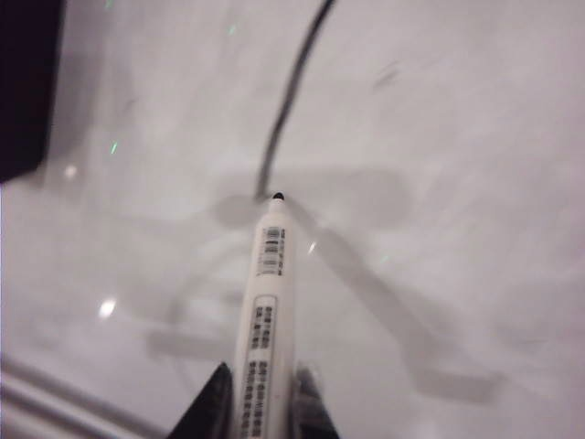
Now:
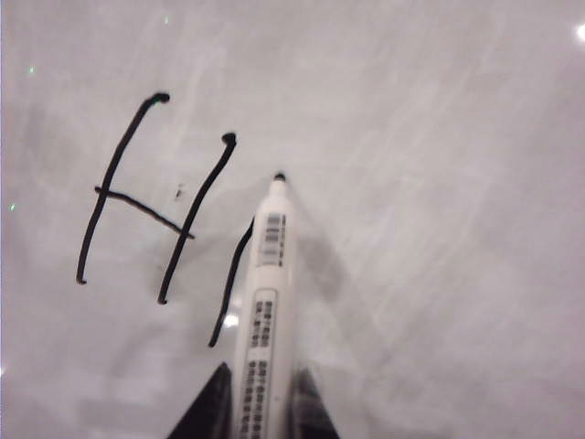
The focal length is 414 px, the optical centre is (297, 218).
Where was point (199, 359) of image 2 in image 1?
[393, 275]
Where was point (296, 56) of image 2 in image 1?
out of view
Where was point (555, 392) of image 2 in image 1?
out of view
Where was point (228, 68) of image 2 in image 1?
out of view
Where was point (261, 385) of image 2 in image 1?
moved
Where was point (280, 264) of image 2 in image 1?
moved
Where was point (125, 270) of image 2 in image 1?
[312, 181]
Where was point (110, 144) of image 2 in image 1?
[298, 27]
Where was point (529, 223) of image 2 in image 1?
out of view
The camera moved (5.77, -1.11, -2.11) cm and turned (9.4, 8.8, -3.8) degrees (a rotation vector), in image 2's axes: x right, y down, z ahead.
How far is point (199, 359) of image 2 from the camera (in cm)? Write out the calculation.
Same point in image 1: (393, 275)
Lens distortion: small
Without the rotation = (393, 275) rotated by (-9.4, -8.8, 3.8) degrees = (324, 349)
Parallax in x = 324 − 199 = 125 px
Pixels from centre = 324 − 297 = 27 px
Depth = (focal length × move right − pixels from centre × move ahead) / parallax = (414 × 5.77 − 27 × (-2.11)) / 125 = (2388.78 − (-56.97)) / 125 = 2445.75 / 125 = 19.6 cm
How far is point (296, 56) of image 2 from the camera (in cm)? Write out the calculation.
Same point in image 1: out of view, so can't triangulate
Depth by eye ≈ 15.0 cm
